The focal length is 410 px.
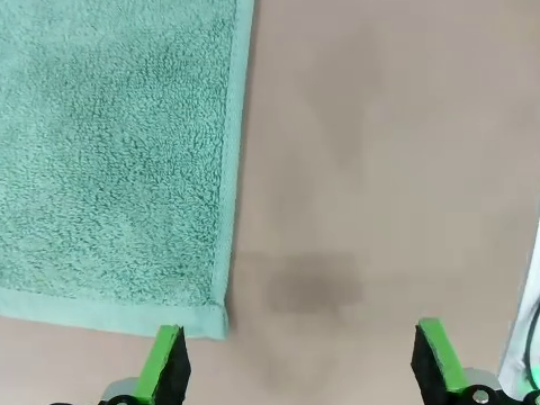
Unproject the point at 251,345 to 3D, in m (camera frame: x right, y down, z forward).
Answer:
(-0.010, 0.072, 0.196)

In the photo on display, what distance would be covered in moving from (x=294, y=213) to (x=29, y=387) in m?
0.194

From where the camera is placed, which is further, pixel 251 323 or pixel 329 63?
pixel 251 323

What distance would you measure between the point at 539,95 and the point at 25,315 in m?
0.301

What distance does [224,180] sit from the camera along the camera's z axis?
0.182 m

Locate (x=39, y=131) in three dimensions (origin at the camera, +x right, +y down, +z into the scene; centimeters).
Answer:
(-11.4, -3.6, 17.8)

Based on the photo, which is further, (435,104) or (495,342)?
(495,342)

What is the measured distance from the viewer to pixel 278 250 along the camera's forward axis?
0.617ft

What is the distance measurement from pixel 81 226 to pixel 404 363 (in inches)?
7.11

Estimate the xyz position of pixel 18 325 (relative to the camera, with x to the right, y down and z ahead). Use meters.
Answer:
(-0.145, 0.068, 0.196)

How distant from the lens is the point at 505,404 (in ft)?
0.289

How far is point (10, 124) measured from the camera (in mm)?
177

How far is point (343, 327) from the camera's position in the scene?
19.5cm

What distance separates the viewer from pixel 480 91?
17.5 centimetres

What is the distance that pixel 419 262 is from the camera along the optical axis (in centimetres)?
18.9

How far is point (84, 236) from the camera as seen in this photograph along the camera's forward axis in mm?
187

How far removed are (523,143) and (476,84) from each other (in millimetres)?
40

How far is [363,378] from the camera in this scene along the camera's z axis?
0.200 metres
